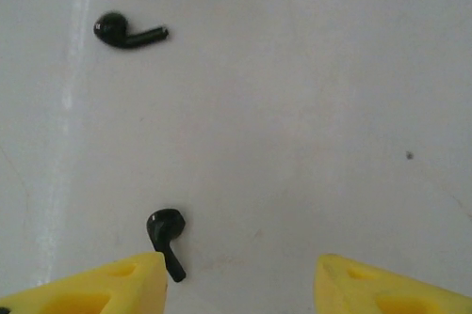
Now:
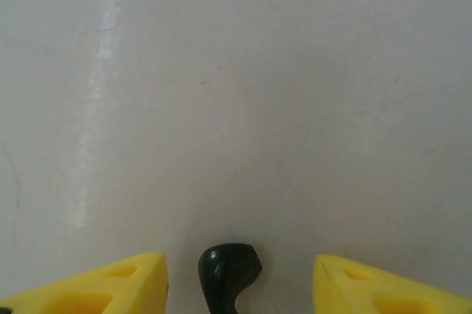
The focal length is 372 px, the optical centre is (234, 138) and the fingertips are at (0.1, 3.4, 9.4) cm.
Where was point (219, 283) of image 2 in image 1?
[161, 236]
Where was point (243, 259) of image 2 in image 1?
[172, 218]
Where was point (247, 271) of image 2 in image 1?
[175, 225]
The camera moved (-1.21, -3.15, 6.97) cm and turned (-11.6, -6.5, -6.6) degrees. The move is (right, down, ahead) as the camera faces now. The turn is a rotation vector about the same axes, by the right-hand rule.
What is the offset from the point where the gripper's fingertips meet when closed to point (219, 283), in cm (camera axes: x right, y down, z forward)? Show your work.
Same point in image 1: (161, 236)
Lens distortion: small
Without the rotation = (161, 236) rotated by (11.6, 6.5, 6.6) degrees = (200, 152)
Disparity in y = 152 − 283 = -131 px
Pixels from centre = 152 − 138 = 14 px
Depth = (focal length × move down − pixels from centre × move ahead) / disparity = (372 × (-3.15) − 14 × 6.97) / (-131) = (-1171.8 − 97.58) / (-131) = -1269.38 / (-131) = 9.7 cm
Right of the camera = (x − centre x) × depth / focal length = (219 − 234) × 9.7 / 372 = -0.4 cm
Down from the camera = (y − centre y) × depth / focal length = (283 − 138) × 9.7 / 372 = 3.8 cm
From the fingertips = (right, down, depth) − fingertips = (-0.4, 3.8, 9.7) − (0.1, 3.4, 9.4) = (-0.5, 0.4, 0.3) cm
Would closing now pinch that exact spot? yes
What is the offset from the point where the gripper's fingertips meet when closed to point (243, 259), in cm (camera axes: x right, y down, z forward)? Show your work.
Same point in image 1: (172, 218)
Lens distortion: small
Without the rotation = (172, 218) rotated by (11.6, 6.5, 6.6) degrees = (211, 136)
Disparity in y = 136 − 259 = -123 px
Pixels from centre = 136 − 138 = -2 px
Depth = (focal length × move down − pixels from centre × move ahead) / disparity = (372 × (-3.15) − (-2) × 6.97) / (-123) = (-1171.8 − (-13.94)) / (-123) = -1157.86 / (-123) = 9.4 cm
Right of the camera = (x − centre x) × depth / focal length = (243 − 234) × 9.4 / 372 = 0.2 cm
Down from the camera = (y − centre y) × depth / focal length = (259 − 138) × 9.4 / 372 = 3.1 cm
From the fingertips = (right, down, depth) − fingertips = (0.2, 3.1, 9.4) − (0.1, 3.4, 9.4) = (0.1, -0.3, 0.0) cm
Would closing now pinch that exact spot? yes
